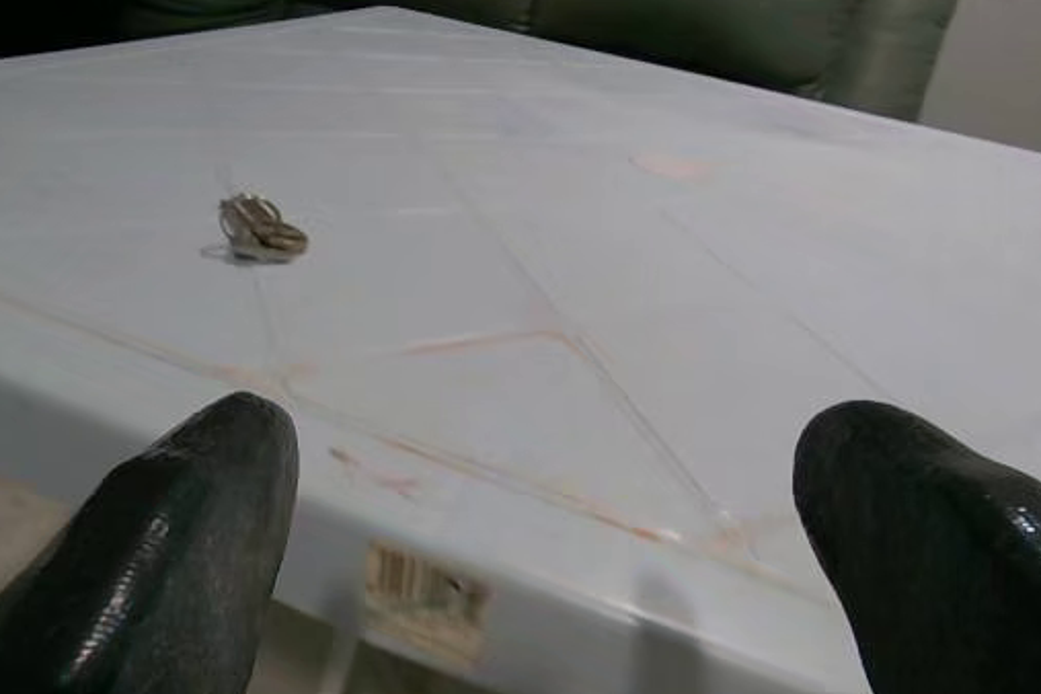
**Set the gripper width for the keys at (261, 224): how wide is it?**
2.9 cm

